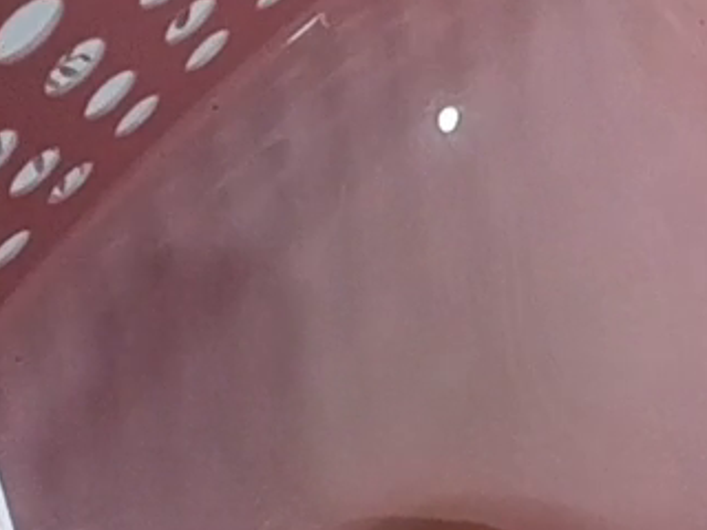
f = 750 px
the surface at (526, 32) camera depth ... 14.1cm
the surface at (372, 438) → the surface at (526, 32) length ... 8.5cm
the surface at (217, 65) depth from viewpoint ... 12.5cm
viewer distance to the surface at (462, 352) ... 14.2cm
